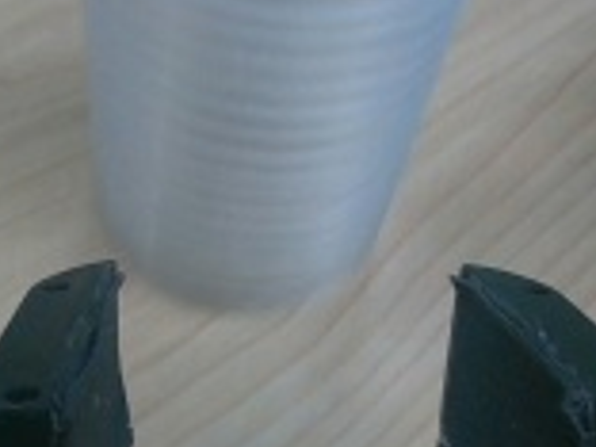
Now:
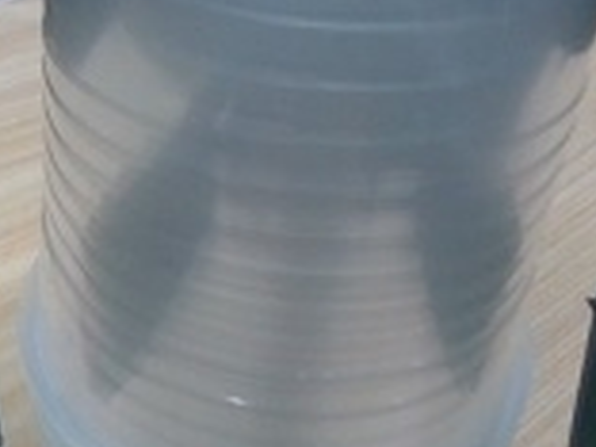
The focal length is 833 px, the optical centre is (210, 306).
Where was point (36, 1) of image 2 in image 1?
out of view
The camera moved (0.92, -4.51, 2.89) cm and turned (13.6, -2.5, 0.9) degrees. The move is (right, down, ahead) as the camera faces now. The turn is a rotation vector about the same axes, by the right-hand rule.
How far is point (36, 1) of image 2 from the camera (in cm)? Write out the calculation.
Same point in image 1: out of view, so can't triangulate
Depth ≈ 41.7 cm
